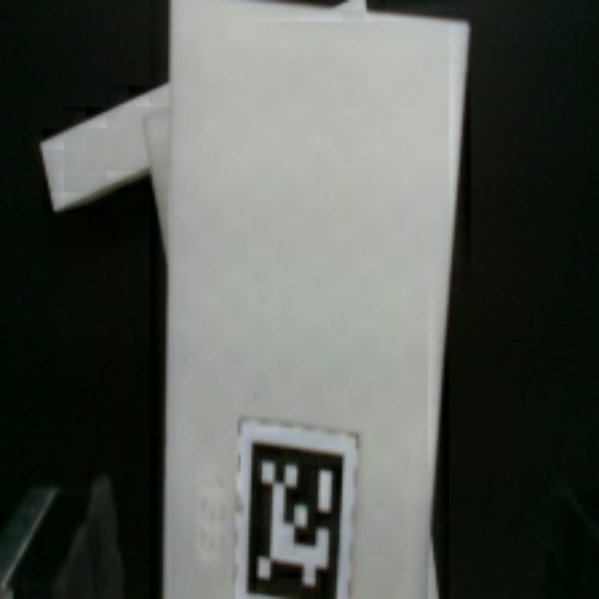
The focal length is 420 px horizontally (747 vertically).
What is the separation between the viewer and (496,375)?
0.875 feet

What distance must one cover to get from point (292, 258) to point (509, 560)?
257 millimetres

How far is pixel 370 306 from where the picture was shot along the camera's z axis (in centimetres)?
8.7

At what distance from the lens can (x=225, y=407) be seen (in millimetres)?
90

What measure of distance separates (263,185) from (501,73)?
216mm

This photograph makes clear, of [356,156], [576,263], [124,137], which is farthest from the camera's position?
[576,263]

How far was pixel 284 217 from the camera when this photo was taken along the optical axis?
86mm

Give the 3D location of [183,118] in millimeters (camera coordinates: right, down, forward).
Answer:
(-24, -20, 84)

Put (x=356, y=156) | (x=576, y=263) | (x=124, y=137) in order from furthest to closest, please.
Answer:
(x=576, y=263), (x=124, y=137), (x=356, y=156)

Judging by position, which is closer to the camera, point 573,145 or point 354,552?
point 354,552

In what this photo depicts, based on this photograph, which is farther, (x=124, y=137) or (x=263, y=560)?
(x=124, y=137)

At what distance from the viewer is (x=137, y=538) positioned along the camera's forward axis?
26.6 centimetres

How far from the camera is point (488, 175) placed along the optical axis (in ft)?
0.837

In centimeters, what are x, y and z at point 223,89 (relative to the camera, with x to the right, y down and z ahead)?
(-1.6, -2.3, 8.3)

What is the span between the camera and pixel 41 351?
25.2cm

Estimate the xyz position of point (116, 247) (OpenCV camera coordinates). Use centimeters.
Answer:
(-11.0, -1.6, 24.9)

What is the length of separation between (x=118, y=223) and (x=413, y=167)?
209 millimetres

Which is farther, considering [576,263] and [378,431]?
[576,263]

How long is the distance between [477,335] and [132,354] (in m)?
0.212

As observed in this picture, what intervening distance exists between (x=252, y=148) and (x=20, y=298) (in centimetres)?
22.8

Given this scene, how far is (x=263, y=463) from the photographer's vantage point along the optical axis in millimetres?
91

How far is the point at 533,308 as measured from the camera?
264 millimetres
